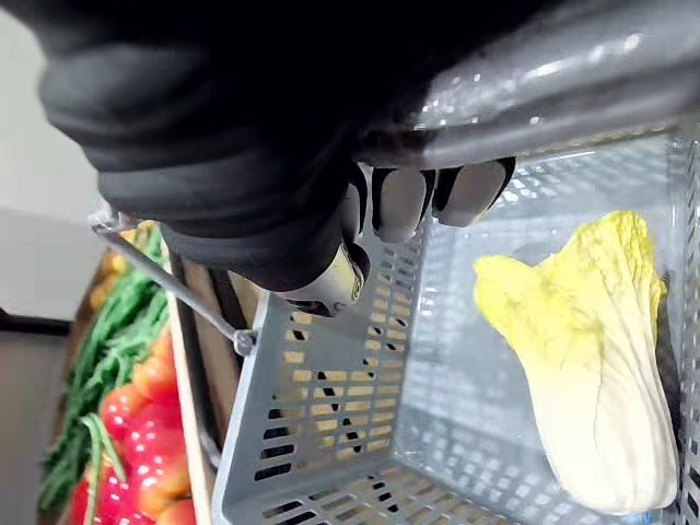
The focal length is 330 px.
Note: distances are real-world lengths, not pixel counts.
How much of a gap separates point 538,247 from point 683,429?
0.522ft

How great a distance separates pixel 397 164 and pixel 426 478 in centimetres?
33.2

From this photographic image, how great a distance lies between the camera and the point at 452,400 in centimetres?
32.9

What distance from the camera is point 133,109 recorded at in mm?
46

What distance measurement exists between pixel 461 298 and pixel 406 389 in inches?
4.62

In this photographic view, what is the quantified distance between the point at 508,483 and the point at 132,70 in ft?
1.15

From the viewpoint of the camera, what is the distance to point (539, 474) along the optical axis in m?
0.26

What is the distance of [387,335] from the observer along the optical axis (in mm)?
349

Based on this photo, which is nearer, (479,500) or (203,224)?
(203,224)

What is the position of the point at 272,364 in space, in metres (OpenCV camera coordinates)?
(-0.052, 0.070, 0.254)

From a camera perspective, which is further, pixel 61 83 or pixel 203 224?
pixel 203 224

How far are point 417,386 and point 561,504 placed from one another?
15.0 cm

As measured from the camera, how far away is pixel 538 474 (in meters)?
0.26

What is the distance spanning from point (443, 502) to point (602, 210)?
277mm

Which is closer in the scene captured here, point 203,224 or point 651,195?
point 203,224

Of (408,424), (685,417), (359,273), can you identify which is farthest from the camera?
(408,424)

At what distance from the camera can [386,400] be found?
1.150 ft

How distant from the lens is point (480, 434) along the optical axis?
11.96 inches

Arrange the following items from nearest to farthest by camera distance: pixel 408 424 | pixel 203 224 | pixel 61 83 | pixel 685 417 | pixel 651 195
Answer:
pixel 61 83 < pixel 203 224 < pixel 685 417 < pixel 651 195 < pixel 408 424

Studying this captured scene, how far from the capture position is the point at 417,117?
0.208ft

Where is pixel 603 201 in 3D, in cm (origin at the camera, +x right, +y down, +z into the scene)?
(22.0, -6.1, 27.6)

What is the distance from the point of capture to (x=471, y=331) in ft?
1.06

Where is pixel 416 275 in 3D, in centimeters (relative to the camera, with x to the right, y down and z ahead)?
(8.5, 0.1, 37.1)
